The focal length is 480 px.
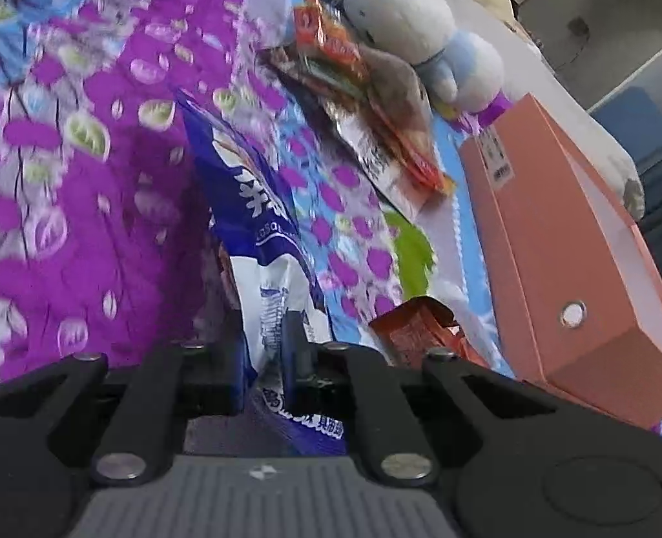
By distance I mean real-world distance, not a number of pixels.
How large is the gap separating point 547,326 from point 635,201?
111.6 centimetres

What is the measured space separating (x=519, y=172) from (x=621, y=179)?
2.922 feet

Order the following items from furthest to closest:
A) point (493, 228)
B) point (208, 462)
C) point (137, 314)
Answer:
point (493, 228)
point (137, 314)
point (208, 462)

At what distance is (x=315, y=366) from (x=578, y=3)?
2522 millimetres

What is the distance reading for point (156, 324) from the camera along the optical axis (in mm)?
187

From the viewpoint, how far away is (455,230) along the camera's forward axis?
42.7cm

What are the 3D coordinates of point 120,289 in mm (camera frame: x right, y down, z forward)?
(-84, 10, 183)

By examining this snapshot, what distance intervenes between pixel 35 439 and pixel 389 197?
1.139 feet

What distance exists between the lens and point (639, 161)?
66.53 inches

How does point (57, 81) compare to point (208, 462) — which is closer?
point (208, 462)

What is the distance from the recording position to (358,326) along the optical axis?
0.264 meters

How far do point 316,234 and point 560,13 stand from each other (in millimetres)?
2342

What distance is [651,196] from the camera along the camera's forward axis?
225.8 cm

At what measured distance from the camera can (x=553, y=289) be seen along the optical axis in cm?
37.1

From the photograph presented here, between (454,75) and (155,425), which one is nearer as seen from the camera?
(155,425)

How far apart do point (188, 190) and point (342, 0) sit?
1.256 feet

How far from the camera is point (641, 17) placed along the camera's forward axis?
171.7 centimetres

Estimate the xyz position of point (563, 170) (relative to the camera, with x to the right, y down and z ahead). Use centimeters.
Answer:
(21.8, -8.4, 40.4)

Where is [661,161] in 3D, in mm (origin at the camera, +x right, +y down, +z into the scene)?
(1905, -524, 2222)

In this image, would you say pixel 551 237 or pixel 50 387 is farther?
pixel 551 237

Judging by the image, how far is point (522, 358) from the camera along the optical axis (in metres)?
0.365

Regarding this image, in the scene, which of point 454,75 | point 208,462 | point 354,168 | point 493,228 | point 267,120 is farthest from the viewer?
point 454,75

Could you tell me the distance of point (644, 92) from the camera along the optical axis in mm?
1717
